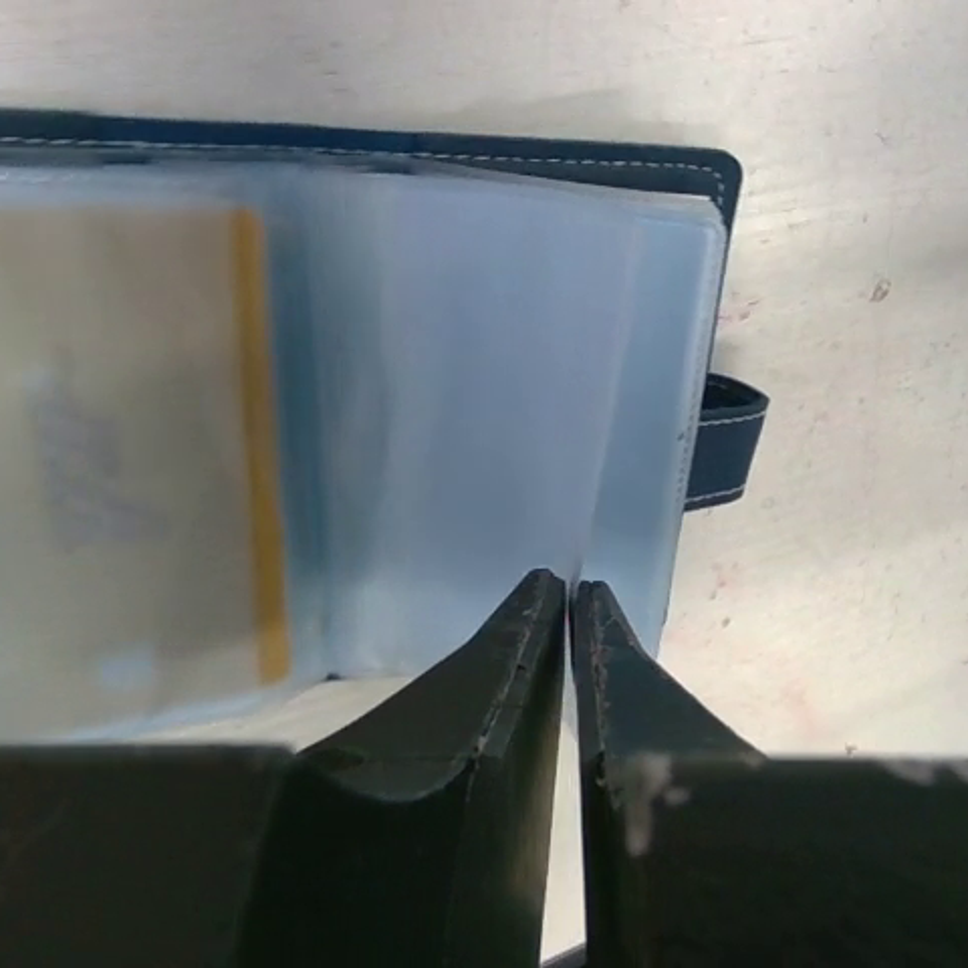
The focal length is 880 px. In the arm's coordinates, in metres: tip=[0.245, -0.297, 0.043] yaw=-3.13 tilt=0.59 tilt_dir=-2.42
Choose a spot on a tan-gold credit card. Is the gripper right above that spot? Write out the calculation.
Tan-gold credit card: pixel (31, 446)
Spot straight below the gripper: (533, 549)
Error right in the picture ~ -0.074 m
Error up in the picture ~ 0.032 m
Picture right, in the arm's axes = (cos(yaw), sin(yaw)) = (cos(-3.13), sin(-3.13)) = (-1.000, -0.012)
Picture up, in the arm's axes = (-sin(yaw), cos(yaw)) = (0.012, -1.000)
Move = error right * picture right + error up * picture up = -0.074 * (-1.000, -0.012) + 0.032 * (0.012, -1.000) = (0.074, -0.031) m
Target = tip + move = (0.245, -0.297) + (0.074, -0.031) = (0.319, -0.328) m
Length of the move = sqrt(0.074**2 + (-0.031)**2) = 0.080 m
Lined up (within 0.02 m)? 0.080 >= 0.02, so no
